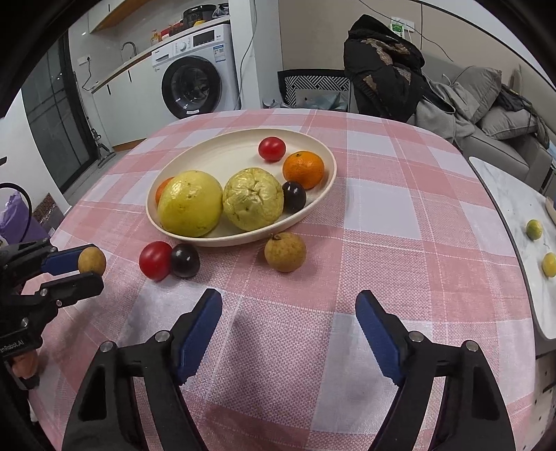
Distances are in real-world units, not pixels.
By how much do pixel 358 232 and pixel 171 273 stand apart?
15.9 cm

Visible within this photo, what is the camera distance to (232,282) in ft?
0.487

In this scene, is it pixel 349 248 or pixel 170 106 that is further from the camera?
pixel 170 106

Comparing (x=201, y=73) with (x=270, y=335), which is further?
(x=201, y=73)

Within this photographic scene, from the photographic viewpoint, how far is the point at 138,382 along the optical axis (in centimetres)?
9.6

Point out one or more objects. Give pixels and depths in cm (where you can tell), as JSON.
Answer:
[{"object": "white marble-topped side table", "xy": [514, 215]}, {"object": "white washing machine", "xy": [195, 76], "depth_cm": 110.3}, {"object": "round table", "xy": [382, 215], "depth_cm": 18.3}]

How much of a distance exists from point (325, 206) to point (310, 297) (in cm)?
8.9

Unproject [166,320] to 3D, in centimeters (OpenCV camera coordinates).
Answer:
(-8.9, 5.9, 12.9)

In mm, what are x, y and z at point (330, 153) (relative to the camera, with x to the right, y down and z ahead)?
(43, -88, 202)

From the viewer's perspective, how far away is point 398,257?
15.3cm

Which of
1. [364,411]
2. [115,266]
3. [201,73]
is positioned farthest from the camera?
[201,73]

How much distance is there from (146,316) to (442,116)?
1.132 meters

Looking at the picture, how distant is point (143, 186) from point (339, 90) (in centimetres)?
161.1

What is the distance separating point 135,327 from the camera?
12.4cm

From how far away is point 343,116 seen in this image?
35.9 cm

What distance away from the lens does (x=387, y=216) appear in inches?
7.14

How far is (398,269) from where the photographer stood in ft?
0.478

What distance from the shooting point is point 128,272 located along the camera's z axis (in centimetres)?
15.7
